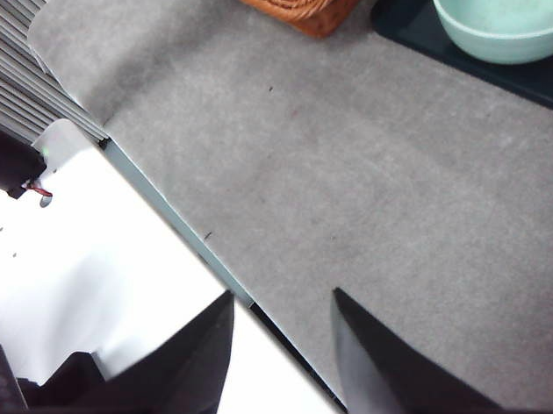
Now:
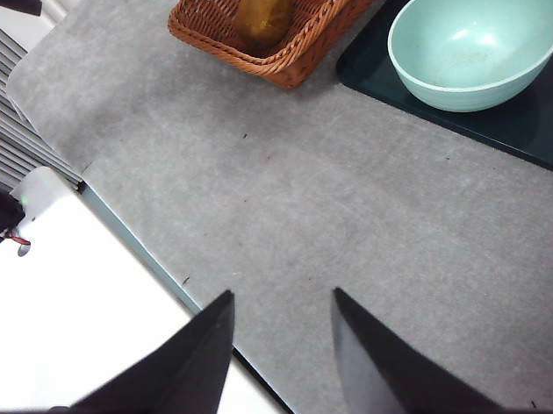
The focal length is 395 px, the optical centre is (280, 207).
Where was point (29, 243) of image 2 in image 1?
[51, 194]
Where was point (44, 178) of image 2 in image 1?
[65, 130]
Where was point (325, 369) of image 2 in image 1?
hidden
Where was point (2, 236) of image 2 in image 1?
[24, 187]
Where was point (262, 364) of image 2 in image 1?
[282, 320]
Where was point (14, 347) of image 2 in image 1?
[40, 294]
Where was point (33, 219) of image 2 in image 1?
[55, 171]
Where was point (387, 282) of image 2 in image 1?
[415, 244]
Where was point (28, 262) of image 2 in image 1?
[52, 213]
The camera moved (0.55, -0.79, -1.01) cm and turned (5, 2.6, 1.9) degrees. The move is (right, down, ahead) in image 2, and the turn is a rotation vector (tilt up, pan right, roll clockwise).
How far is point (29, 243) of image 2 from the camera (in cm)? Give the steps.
In image 1: (51, 194)
Lens distortion: small
Without the rotation = (51, 194) rotated by (-5, -2.6, -1.9) degrees = (26, 237)
Disparity in y = 237 - 243 = -6 px, too small to triangulate
Estimated depth ≈ 45.3 cm
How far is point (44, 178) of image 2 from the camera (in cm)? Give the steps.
In image 1: (65, 130)
Lens distortion: small
Without the rotation = (65, 130) rotated by (-5, -2.6, -1.9) degrees = (42, 171)
Disparity in y = 171 - 178 = -7 px, too small to triangulate
Estimated depth ≈ 49.7 cm
